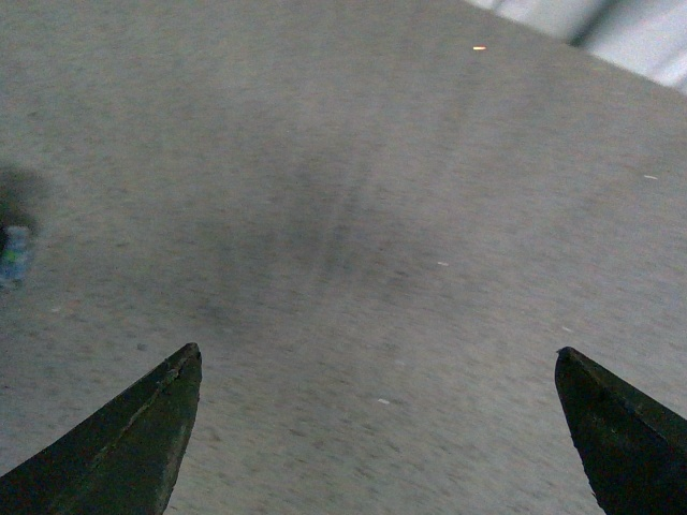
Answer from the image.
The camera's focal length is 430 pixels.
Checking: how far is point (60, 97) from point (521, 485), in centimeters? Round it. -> 43
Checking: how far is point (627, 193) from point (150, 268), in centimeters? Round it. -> 41
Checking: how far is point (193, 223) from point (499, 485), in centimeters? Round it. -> 27
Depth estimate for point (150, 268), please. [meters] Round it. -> 0.28
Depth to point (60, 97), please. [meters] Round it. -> 0.32
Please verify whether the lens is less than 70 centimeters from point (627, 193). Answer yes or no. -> yes
